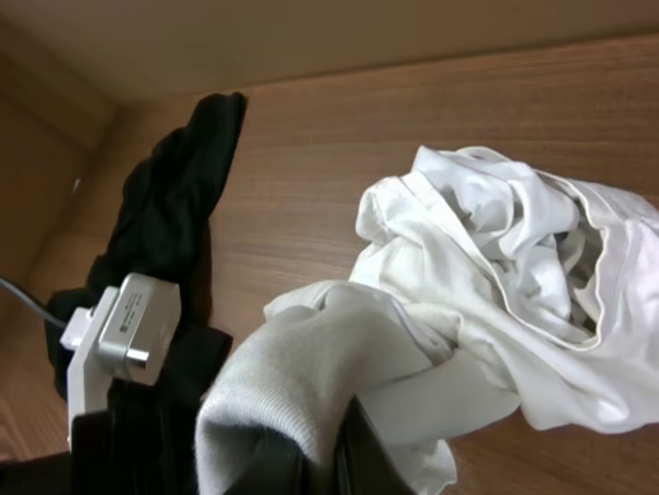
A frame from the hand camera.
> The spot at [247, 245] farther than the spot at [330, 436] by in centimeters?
That's about 43.1 centimeters.
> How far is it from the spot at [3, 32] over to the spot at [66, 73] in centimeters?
The distance is about 10.2 centimeters.
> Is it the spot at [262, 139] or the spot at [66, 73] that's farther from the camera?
The more distant is the spot at [66, 73].
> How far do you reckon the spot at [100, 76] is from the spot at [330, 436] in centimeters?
88.2 centimeters
